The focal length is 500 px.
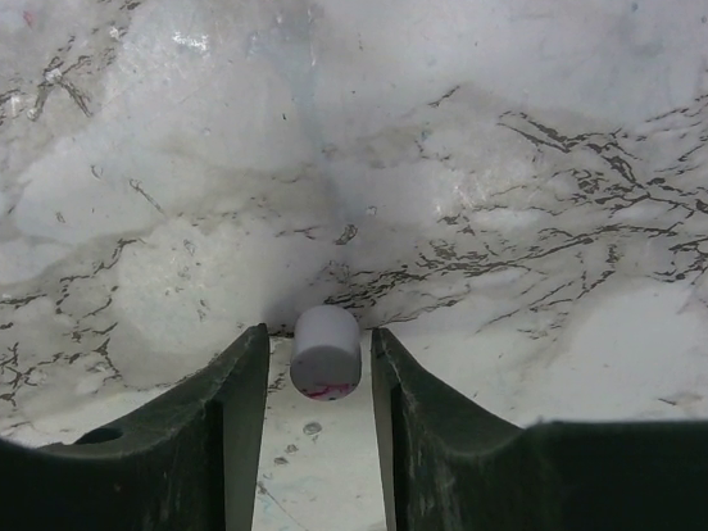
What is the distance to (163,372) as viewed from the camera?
0.527ft

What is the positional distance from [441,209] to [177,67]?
0.08 m

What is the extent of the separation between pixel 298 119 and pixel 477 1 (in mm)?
50

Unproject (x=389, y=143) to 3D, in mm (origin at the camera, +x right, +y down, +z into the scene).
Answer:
(9, -31, 130)

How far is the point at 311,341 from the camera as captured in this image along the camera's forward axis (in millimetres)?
136

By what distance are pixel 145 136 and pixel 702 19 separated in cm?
13.7

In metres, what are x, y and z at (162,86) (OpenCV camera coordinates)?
(-0.047, -0.044, 0.123)

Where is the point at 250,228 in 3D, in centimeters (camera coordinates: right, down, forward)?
(-2.9, -1.0, 14.0)

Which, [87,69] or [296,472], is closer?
[87,69]

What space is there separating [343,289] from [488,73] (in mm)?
69

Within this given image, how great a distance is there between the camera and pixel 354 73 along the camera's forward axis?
0.403 feet

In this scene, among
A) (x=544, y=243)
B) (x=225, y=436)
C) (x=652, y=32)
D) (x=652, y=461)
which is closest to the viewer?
(x=652, y=461)

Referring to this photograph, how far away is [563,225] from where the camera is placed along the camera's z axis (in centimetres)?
14.1

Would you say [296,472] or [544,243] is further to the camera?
[296,472]

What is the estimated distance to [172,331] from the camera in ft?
0.51

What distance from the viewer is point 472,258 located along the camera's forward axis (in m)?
0.14

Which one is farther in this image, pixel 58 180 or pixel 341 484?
pixel 341 484

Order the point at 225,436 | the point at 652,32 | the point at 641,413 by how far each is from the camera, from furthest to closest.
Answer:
the point at 641,413 > the point at 652,32 > the point at 225,436

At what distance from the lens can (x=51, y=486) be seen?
0.146 feet

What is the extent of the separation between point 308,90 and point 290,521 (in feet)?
0.52

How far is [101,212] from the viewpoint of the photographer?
13.7cm

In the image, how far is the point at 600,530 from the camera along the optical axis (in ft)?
0.10

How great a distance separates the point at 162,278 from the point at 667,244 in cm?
14.6
